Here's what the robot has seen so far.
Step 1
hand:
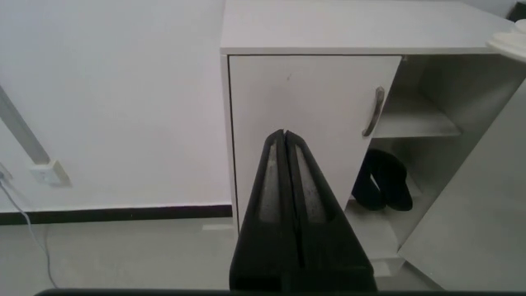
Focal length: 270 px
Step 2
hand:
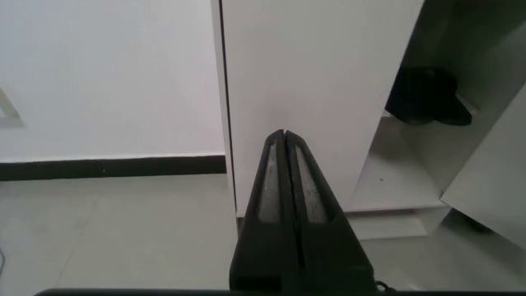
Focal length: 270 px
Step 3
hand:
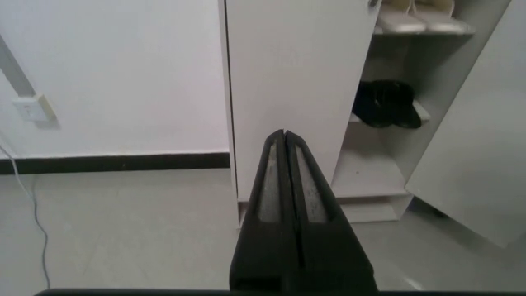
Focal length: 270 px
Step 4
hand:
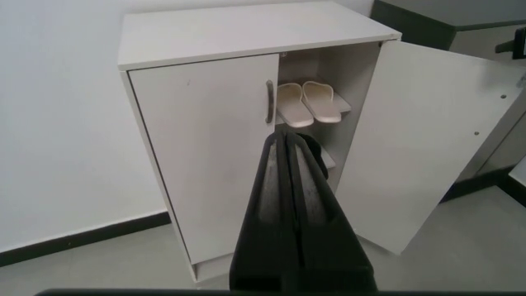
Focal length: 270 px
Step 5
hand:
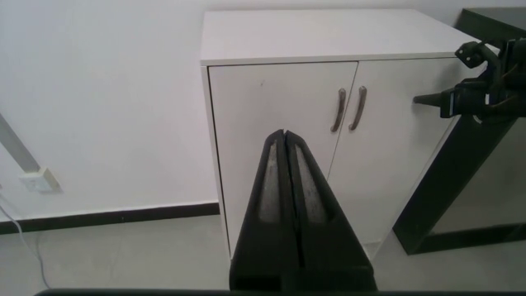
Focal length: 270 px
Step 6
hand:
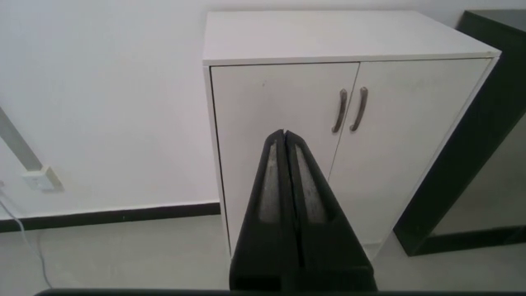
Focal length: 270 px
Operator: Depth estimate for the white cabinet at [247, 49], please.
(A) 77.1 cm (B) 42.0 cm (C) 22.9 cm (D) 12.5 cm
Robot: B
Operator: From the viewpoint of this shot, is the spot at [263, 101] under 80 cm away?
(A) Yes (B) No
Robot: A
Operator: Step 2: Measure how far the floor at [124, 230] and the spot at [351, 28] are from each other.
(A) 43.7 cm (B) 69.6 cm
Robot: B
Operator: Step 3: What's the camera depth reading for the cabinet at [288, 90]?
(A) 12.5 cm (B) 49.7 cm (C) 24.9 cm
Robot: B
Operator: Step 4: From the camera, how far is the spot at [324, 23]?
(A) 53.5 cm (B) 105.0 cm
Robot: A
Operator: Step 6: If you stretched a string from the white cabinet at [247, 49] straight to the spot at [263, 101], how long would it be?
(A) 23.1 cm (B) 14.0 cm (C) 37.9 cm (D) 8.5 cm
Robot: D
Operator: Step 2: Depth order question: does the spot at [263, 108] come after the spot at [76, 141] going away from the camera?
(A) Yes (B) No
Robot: B
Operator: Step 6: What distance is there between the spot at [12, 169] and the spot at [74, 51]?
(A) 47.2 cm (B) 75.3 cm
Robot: A
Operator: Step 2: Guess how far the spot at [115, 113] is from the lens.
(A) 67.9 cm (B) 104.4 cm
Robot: A
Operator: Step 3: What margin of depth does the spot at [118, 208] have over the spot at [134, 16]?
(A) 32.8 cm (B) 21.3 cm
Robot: B
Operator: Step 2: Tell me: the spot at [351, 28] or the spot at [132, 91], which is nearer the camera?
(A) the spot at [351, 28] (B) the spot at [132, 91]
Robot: A
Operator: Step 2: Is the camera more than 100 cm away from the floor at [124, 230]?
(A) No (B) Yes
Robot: A
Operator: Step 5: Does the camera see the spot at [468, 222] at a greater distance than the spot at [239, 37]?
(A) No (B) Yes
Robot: B
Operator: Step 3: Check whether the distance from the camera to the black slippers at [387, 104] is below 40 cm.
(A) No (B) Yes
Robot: A
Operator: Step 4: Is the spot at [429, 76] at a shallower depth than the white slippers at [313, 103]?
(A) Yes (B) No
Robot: A
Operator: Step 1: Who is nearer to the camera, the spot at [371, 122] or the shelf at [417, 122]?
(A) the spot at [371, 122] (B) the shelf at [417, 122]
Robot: A
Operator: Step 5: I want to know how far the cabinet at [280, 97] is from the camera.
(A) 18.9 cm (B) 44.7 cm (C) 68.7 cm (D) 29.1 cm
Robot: B
